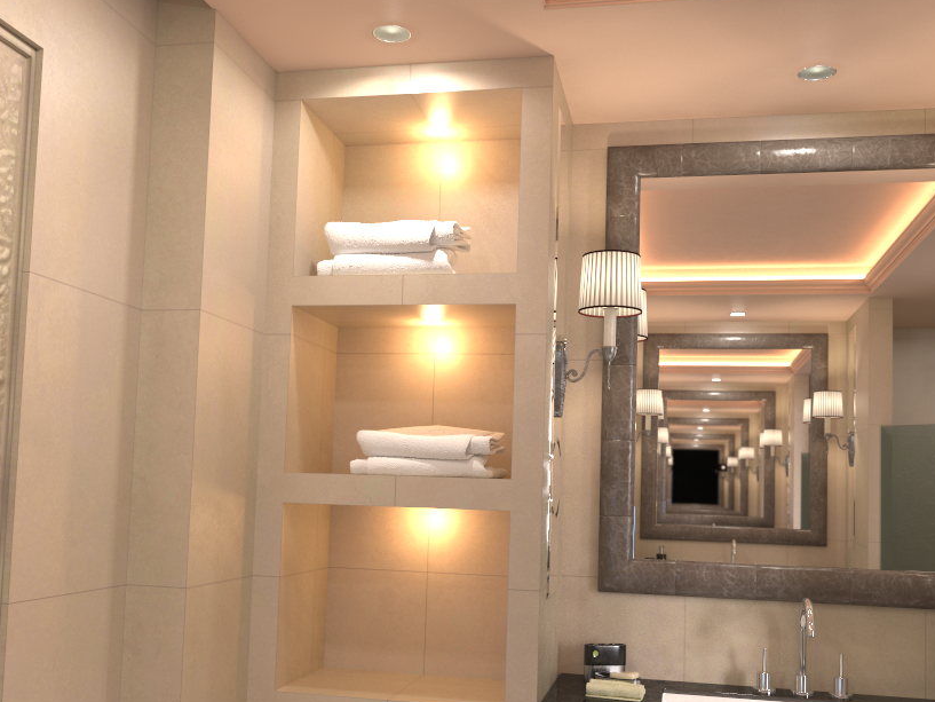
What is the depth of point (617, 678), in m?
2.74
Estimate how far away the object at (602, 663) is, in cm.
285.3
